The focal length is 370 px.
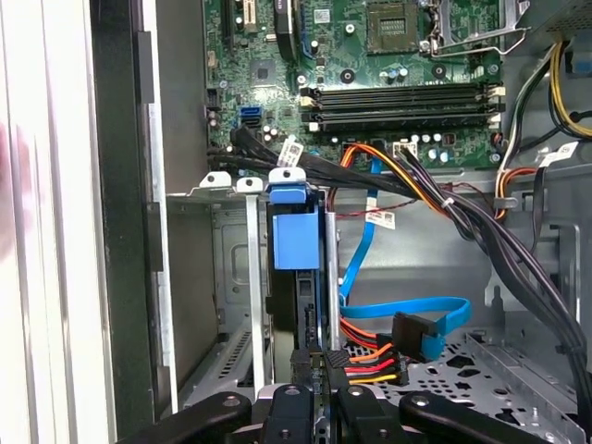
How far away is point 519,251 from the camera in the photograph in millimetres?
226

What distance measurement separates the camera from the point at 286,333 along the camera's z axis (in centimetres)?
18.2

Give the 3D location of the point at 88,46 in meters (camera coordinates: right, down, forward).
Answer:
(-0.192, -0.168, 0.340)

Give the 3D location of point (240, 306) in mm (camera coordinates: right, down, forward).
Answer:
(-49, 73, 335)

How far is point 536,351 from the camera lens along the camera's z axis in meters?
0.270

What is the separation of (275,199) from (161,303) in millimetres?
72

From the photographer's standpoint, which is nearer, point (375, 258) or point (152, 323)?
point (152, 323)

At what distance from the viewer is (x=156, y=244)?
0.167 m

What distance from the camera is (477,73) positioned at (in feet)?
0.987

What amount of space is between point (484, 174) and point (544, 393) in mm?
174

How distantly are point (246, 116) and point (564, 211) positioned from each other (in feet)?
0.787

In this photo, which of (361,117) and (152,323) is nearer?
(152,323)

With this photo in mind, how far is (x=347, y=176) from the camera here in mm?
249

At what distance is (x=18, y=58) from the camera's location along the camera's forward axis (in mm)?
346

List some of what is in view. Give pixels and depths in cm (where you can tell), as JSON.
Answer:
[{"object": "disk", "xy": [298, 242], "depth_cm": 17.5}, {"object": "blue data cable", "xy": [407, 310]}, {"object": "drive cage", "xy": [232, 278], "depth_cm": 33.5}]

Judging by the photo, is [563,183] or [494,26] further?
[494,26]

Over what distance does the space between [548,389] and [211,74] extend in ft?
1.101

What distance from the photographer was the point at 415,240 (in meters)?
0.328
